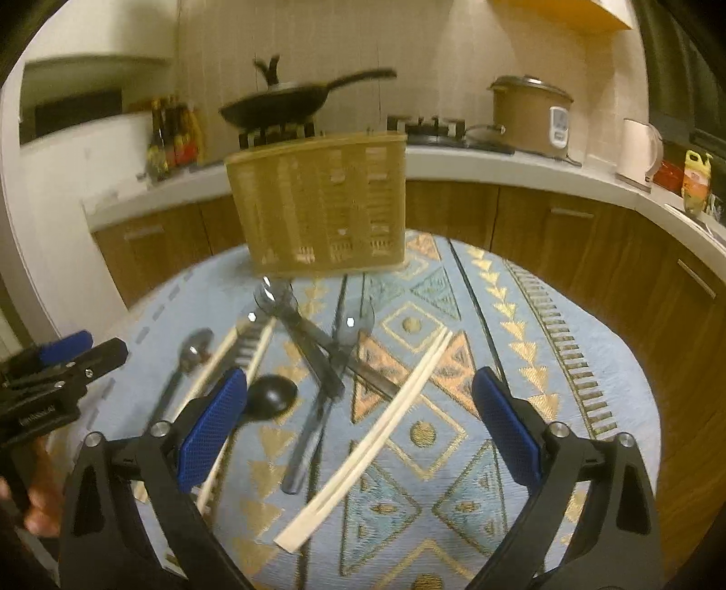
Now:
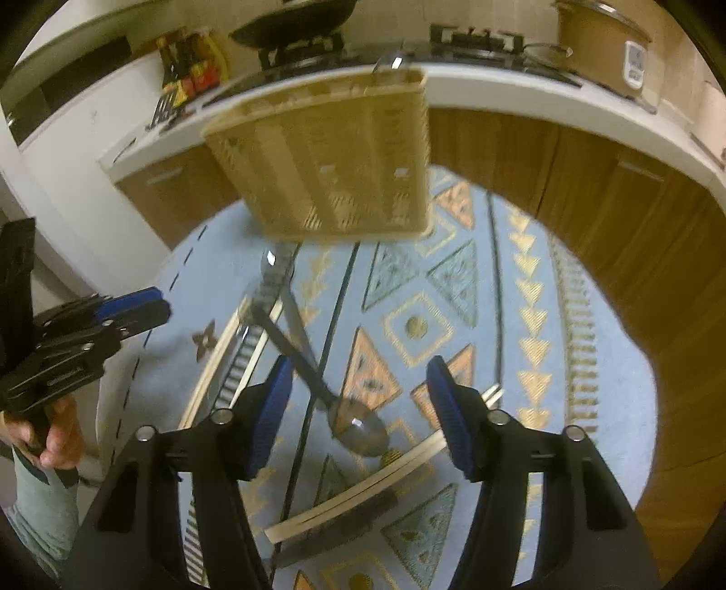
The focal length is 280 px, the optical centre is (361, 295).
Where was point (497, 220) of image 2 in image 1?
[459, 254]
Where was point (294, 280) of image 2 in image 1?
[291, 304]
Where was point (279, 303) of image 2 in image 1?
[276, 321]
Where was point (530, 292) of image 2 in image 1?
[498, 293]
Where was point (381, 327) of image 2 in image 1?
[381, 328]
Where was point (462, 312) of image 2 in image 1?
[447, 311]
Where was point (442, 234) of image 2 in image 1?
[416, 265]
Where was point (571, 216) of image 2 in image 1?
hidden
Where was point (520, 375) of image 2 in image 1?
[511, 345]
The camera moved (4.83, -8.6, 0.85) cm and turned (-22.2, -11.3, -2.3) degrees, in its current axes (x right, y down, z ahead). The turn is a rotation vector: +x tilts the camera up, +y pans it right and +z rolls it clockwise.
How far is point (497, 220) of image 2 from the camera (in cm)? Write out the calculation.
Same point in image 1: (459, 254)
Lens distortion: too large to triangulate
Depth ≈ 24.9 cm
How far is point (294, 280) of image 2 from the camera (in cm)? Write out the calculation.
Same point in image 1: (291, 304)
Lens distortion: small
Corrected for the turn = (291, 304) rotated by (22.2, 11.3, 2.3) degrees = (348, 190)
Disparity in y = 190 - 280 = -90 px
Pixels from centre = 190 - 295 = -105 px
Depth = (focal length * move down - pixels from centre * move ahead) / disparity = (280 * (-8.6) - (-105) * 0.85) / (-90) = (-2408 - (-89.25)) / (-90) = -2318.75 / (-90) = 25.8 cm
